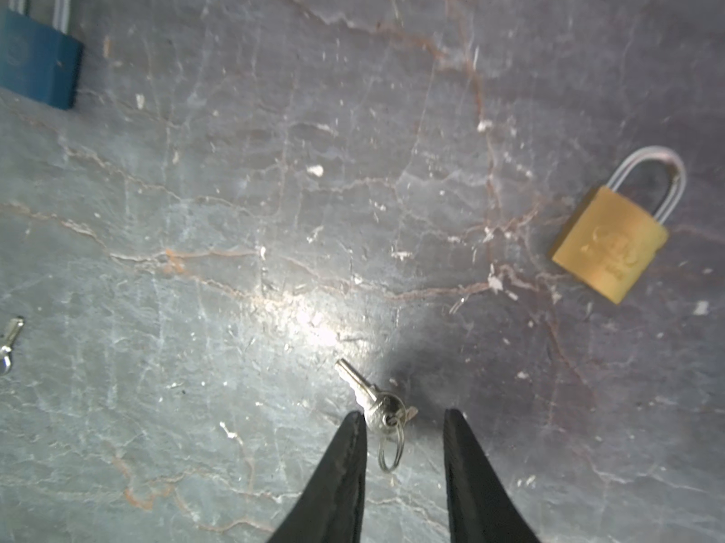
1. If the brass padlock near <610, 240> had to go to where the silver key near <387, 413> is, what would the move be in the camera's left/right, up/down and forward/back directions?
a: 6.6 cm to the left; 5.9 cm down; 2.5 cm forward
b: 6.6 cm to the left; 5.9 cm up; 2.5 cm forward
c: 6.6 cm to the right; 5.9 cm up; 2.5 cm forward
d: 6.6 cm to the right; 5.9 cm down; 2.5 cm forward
a
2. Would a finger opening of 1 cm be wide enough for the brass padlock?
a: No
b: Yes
a
